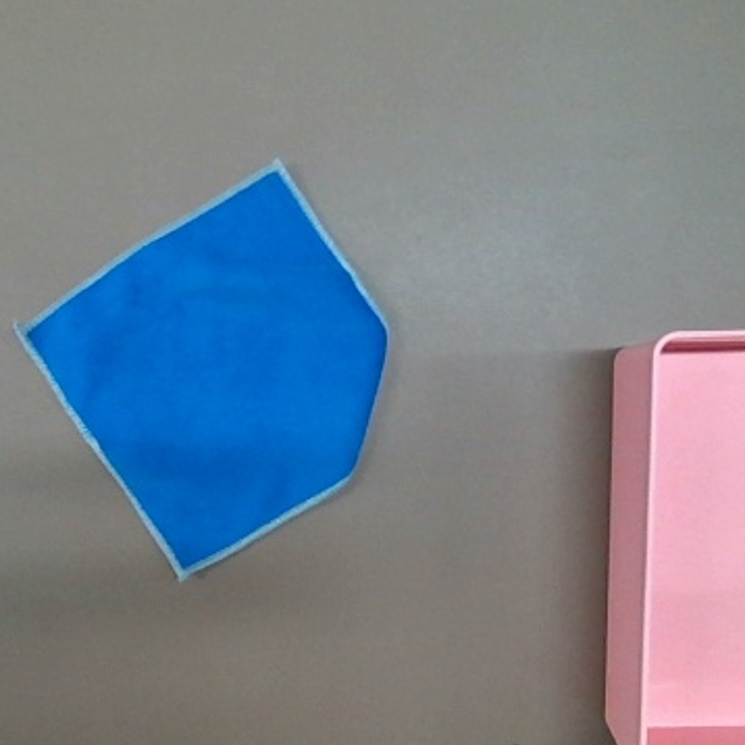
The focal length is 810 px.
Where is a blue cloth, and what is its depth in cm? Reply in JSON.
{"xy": [213, 361], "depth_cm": 61.2}
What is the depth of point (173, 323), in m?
0.609
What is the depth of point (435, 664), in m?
0.641
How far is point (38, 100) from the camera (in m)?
0.591
